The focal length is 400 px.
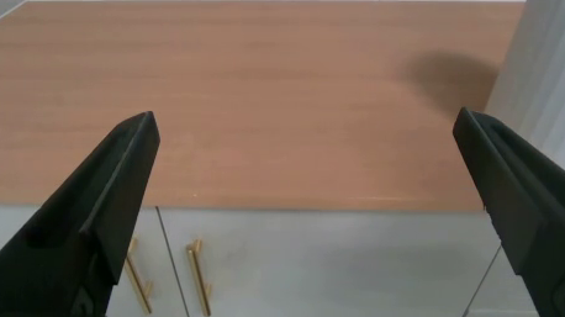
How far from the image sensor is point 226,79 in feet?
2.00

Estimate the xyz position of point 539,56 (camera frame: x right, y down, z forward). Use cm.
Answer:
(25.6, -10.2, 38.9)

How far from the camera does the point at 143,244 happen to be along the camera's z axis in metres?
0.47

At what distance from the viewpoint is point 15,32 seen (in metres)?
0.75

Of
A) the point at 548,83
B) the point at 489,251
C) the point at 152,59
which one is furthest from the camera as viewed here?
the point at 152,59

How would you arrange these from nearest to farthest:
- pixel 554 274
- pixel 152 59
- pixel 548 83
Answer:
1. pixel 554 274
2. pixel 548 83
3. pixel 152 59

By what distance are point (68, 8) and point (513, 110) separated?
87.2 centimetres

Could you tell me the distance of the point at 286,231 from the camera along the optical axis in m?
0.46

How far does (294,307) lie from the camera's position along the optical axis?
23.39 inches

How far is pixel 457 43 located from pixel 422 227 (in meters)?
0.41

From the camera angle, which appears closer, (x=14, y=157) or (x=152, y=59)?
(x=14, y=157)

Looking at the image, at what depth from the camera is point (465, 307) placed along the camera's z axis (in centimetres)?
60.4

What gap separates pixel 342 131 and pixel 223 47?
303 mm

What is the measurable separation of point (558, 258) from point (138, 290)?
1.706 ft

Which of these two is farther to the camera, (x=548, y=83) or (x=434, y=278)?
(x=434, y=278)

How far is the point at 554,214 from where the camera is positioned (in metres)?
0.08

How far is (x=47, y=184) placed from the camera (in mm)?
438

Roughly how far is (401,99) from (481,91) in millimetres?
125

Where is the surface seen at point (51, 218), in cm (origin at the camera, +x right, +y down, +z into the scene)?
(-4.9, 1.3, 8.4)

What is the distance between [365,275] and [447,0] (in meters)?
0.67

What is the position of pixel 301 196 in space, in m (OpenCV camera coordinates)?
(0.021, 0.040, 0.426)

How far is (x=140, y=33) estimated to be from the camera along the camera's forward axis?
73.9cm
